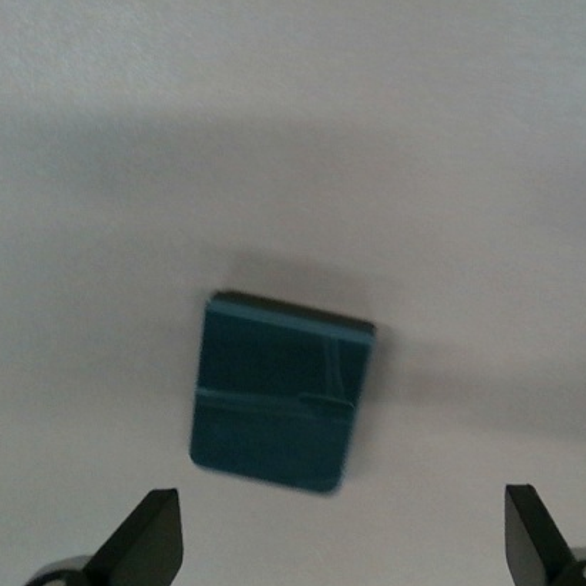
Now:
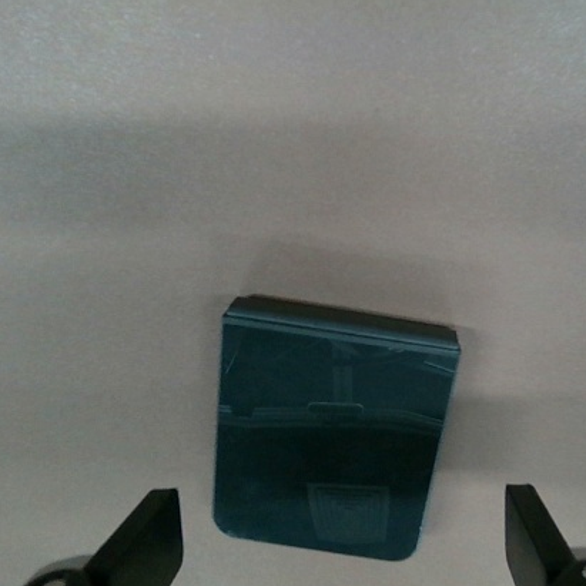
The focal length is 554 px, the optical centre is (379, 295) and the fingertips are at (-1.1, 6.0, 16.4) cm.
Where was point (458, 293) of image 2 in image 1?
[390, 297]
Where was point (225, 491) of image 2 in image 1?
[201, 437]
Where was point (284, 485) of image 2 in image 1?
[248, 435]
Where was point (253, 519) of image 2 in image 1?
[219, 457]
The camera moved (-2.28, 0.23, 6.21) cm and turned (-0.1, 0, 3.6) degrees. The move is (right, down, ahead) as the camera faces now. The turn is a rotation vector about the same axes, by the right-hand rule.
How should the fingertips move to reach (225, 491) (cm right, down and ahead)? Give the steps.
In image 1: (201, 437)
Lens distortion: small
Corrected for the turn = (201, 437) rotated by (0.1, 0, -3.6) degrees = (210, 447)
Parallax in y = 447 - 491 = -44 px
Pixels from centre = 447 - 295 = 152 px
Depth = (focal length * move down - pixels from centre * move ahead) / parallax = (554 * 0.23 - 152 * 6.21) / (-44) = (127.42 - 943.92) / (-44) = -816.5 / (-44) = 18.6 cm
Right of the camera = (x - centre x) * depth / focal length = (225 - 379) * 18.6 / 554 = -5.2 cm
Down from the camera = (y - centre y) * depth / focal length = (491 - 295) * 18.6 / 554 = 6.6 cm
Offset = (right, down, depth) - fingertips = (-5.2, 6.6, 18.6) - (-1.1, 6.0, 16.4) = (-4.1, 0.6, 2.2) cm
Would the fingertips close on that exact spot? no
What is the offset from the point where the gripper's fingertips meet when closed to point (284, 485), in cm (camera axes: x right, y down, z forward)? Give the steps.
In image 1: (248, 435)
Lens distortion: small
Corrected for the turn = (248, 435) rotated by (0.1, 0, -3.6) degrees = (257, 442)
Parallax in y = 442 - 485 = -43 px
Pixels from centre = 442 - 295 = 147 px
Depth = (focal length * move down - pixels from centre * move ahead) / parallax = (554 * 0.23 - 147 * 6.21) / (-43) = (127.42 - 912.87) / (-43) = -785.45 / (-43) = 18.3 cm
Right of the camera = (x - centre x) * depth / focal length = (284 - 379) * 18.3 / 554 = -3.1 cm
Down from the camera = (y - centre y) * depth / focal length = (485 - 295) * 18.3 / 554 = 6.3 cm
Offset = (right, down, depth) - fingertips = (-3.1, 6.3, 18.3) - (-1.1, 6.0, 16.4) = (-2.0, 0.3, 1.9) cm
Would the fingertips close on that exact spot? no
